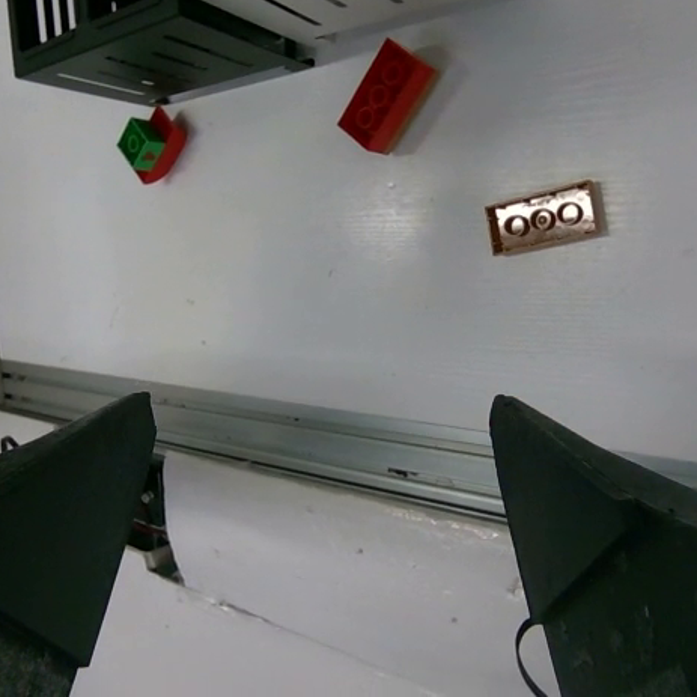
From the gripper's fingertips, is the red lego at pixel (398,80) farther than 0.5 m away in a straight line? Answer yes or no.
No
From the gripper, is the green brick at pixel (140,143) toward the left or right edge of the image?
left
